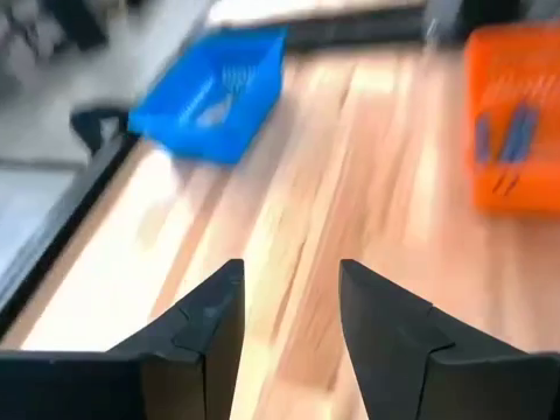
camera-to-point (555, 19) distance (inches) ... 14.2
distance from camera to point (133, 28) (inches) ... 123.1
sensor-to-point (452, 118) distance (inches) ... 13.4
